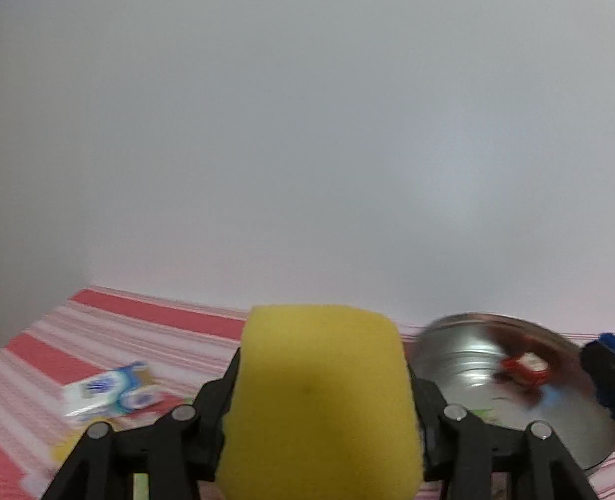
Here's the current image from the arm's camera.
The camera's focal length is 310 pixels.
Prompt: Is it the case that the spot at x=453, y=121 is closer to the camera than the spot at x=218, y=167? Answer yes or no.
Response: Yes.

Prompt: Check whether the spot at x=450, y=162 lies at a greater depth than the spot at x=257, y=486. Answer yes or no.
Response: Yes.

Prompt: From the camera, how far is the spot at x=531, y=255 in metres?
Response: 0.359 meters.

